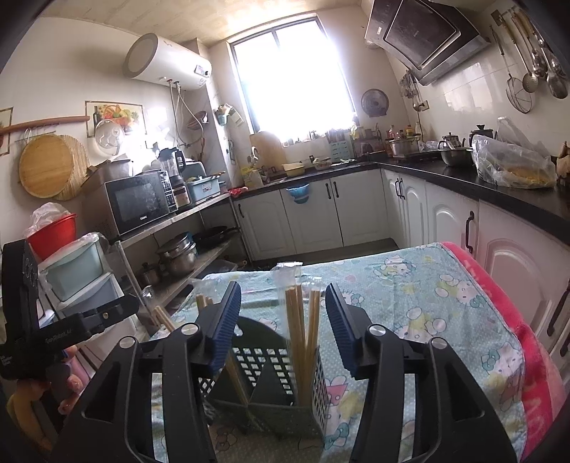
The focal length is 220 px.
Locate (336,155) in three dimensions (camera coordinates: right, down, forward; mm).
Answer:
(523, -777, 2028)

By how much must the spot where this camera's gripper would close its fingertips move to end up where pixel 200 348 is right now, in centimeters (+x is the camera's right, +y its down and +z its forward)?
(-3.2, 0.6, -6.0)

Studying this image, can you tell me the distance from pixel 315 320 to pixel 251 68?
9.045 feet

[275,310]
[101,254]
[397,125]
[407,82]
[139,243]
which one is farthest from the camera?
[397,125]

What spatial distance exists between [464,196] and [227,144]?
2.160 meters

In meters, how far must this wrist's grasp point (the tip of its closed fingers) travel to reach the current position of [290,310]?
0.070

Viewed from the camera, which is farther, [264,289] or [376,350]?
[264,289]

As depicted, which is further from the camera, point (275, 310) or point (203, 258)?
point (203, 258)

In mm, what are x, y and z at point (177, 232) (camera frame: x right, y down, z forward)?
(-864, -19, 1647)

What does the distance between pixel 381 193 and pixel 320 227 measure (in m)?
0.574

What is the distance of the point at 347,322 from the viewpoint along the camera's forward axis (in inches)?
3.35

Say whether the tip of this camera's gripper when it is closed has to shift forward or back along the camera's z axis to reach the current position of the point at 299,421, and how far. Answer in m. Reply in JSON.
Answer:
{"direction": "forward", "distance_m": 0.026}

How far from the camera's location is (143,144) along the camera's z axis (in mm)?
1344

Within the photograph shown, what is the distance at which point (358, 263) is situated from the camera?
0.564m

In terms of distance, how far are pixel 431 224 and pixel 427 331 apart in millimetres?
680

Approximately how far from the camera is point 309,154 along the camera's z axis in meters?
2.127

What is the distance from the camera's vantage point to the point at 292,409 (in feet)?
0.483

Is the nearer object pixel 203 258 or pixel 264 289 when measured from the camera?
pixel 264 289

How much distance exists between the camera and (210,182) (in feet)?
5.463

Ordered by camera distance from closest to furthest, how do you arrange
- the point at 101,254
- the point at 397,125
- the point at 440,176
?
the point at 440,176, the point at 101,254, the point at 397,125

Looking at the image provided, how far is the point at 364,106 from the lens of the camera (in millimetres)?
1811

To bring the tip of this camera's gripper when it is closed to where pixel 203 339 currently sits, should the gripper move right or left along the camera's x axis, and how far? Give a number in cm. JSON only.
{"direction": "left", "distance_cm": 3.2}

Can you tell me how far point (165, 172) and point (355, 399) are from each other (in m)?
1.386

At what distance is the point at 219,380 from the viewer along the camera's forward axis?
0.647 ft

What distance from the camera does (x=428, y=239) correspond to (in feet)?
2.802

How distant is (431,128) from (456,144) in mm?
878

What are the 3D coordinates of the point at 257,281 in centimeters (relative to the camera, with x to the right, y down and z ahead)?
(-7.4, 13.8, 62.8)
